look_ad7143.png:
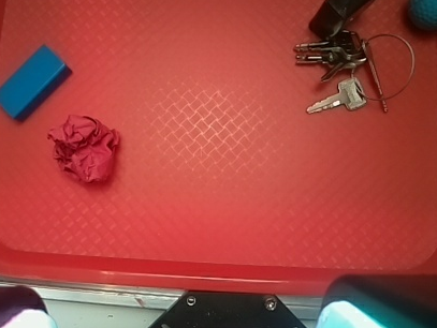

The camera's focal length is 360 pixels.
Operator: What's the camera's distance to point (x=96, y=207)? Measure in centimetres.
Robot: 27.7 cm
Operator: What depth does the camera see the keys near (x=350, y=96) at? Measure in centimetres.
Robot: 30.1 cm
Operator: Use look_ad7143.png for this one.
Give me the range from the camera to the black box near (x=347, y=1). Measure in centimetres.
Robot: 27.7 cm
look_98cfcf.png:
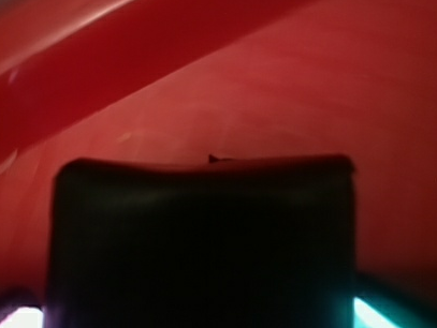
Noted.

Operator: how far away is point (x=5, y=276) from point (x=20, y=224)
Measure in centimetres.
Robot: 1.3 cm
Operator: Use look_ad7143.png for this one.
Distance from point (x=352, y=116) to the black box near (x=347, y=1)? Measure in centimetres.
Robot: 8.9 cm
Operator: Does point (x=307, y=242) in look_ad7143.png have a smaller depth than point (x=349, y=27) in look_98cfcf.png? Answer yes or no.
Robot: no
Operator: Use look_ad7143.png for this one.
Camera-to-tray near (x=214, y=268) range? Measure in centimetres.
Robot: 27.2 cm
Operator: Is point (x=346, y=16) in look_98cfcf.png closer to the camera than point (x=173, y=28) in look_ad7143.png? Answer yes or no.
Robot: yes
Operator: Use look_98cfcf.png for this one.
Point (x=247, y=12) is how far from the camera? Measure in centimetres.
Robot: 8.3 cm
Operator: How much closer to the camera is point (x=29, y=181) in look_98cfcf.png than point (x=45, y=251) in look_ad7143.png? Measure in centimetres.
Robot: 18.8 cm
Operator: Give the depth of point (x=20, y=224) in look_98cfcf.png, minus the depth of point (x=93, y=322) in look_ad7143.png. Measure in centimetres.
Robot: -18.8 cm
